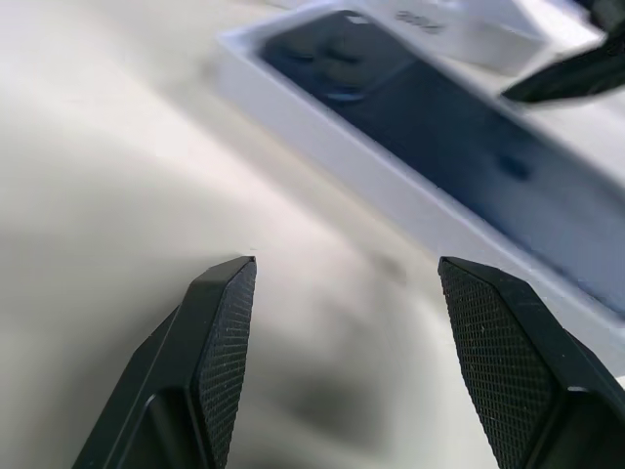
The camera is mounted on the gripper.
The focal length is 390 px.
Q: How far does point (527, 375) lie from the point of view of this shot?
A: 0.062 m.
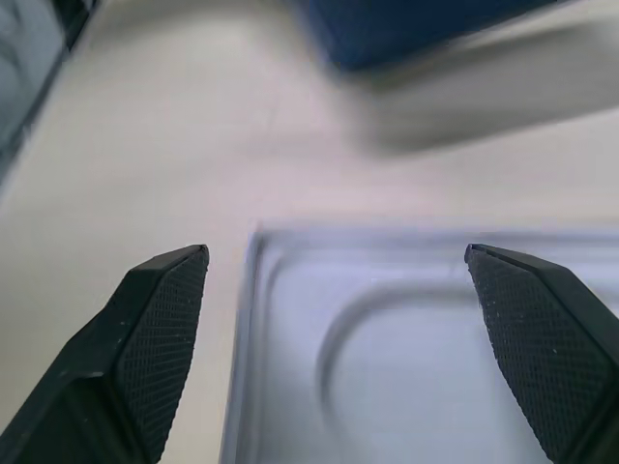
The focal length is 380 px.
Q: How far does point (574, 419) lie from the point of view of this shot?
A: 0.062 m.
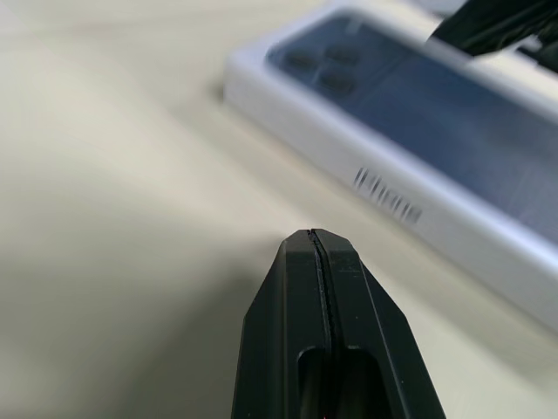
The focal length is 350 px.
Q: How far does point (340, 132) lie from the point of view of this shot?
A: 0.110 m.
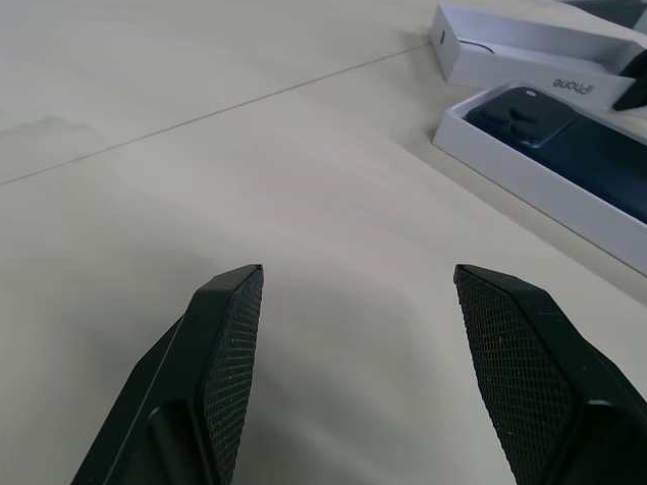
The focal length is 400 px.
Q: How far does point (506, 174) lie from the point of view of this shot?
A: 0.229 m.
